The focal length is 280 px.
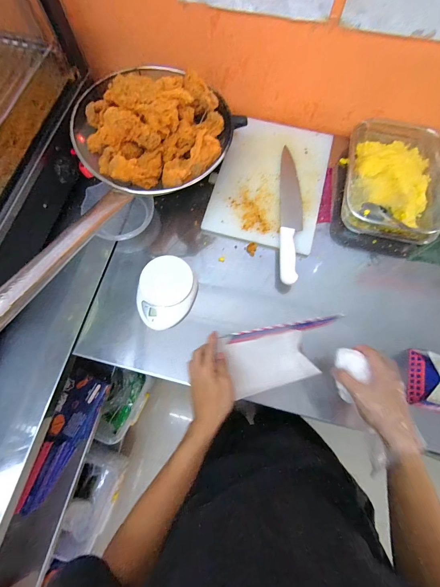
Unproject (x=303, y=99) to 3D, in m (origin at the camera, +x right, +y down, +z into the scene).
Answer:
(0.201, -0.469, 0.669)

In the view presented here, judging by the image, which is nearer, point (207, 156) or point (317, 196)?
point (207, 156)

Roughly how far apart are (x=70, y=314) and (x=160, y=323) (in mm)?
359

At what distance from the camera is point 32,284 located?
1.082 feet

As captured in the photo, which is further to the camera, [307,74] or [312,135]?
[312,135]

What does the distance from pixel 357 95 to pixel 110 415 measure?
123.2cm

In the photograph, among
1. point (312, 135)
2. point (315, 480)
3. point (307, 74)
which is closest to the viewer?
point (315, 480)

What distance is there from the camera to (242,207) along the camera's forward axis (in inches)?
25.17

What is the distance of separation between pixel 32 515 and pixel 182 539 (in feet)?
2.15

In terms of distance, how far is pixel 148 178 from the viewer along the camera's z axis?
536mm

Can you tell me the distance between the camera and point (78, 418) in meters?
0.79

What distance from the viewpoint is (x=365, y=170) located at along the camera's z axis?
65.3 cm

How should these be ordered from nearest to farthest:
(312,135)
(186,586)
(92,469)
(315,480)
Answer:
(186,586)
(315,480)
(312,135)
(92,469)

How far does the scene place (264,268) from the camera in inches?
24.81

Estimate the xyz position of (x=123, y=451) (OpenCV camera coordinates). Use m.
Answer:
(-0.398, 0.654, 1.145)

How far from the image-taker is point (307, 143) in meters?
0.69

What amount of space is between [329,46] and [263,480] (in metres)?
0.83

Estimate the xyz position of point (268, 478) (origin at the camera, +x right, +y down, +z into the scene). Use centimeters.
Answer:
(7.9, 29.9, 44.7)

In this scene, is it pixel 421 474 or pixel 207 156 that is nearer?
pixel 421 474

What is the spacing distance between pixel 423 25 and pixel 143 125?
0.53m

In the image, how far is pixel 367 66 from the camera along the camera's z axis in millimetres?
590

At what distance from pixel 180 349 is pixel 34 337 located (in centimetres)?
37.3

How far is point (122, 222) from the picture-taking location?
0.64 meters
